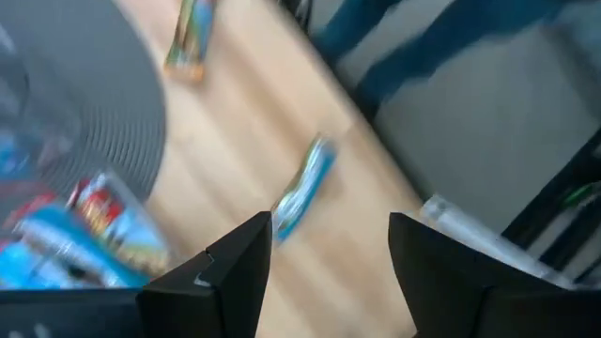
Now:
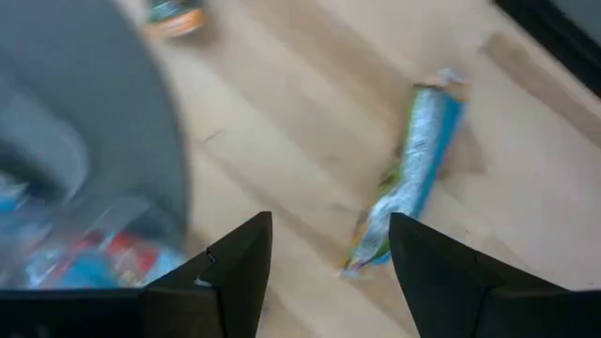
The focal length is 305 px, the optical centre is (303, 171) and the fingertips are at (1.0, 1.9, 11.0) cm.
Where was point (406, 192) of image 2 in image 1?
[299, 197]
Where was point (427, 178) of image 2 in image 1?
[312, 189]
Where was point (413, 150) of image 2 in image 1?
[307, 172]
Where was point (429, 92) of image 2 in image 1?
[319, 144]
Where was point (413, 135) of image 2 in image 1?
[308, 164]
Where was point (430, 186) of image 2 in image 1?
[312, 194]
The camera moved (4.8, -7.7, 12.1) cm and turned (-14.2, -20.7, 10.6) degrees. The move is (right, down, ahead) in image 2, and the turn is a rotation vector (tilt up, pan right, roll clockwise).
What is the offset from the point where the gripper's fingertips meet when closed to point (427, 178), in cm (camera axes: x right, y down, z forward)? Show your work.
In image 1: (312, 189)
Lens distortion: small
Without the rotation = (312, 189) rotated by (14.2, 20.7, -10.6) degrees = (426, 97)
Shift in y = 97 - 178 = -81 px
Pixels from centre = 97 - 171 = -74 px
Depth = (focal length × move down - pixels from centre × move ahead) / shift = (305 × (-7.7) - (-74) × 12.1) / (-81) = (-2348.5 - (-895.4)) / (-81) = -1453.1 / (-81) = 17.9 cm
Right of the camera = (x - centre x) × depth / focal length = (427 - 303) × 17.9 / 305 = 7.3 cm
Down from the camera = (y - centre y) × depth / focal length = (178 - 171) × 17.9 / 305 = 0.4 cm
Offset = (right, down, depth) - fingertips = (7.3, 0.4, 17.9) - (1.0, 1.9, 11.0) = (6.3, -1.5, 6.9) cm
If I closed now, would that point be between the fingertips? no
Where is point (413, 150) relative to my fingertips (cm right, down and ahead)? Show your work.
In image 1: (307, 172)
Lens distortion: small
Without the rotation = (307, 172) rotated by (14.2, 20.7, -10.6) degrees = (417, 80)
Shift in y = 80 - 150 = -70 px
Pixels from centre = 80 - 171 = -91 px
Depth = (focal length × move down - pixels from centre × move ahead) / shift = (305 × (-7.7) - (-91) × 12.1) / (-70) = (-2348.5 - (-1101.1)) / (-70) = -1247.4 / (-70) = 17.8 cm
Right of the camera = (x - centre x) × depth / focal length = (413 - 303) × 17.8 / 305 = 6.4 cm
Down from the camera = (y - centre y) × depth / focal length = (150 - 171) × 17.8 / 305 = -1.2 cm
Offset = (right, down, depth) - fingertips = (6.4, -1.2, 17.8) - (1.0, 1.9, 11.0) = (5.4, -3.1, 6.8) cm
If I closed now, would that point be between the fingertips? no
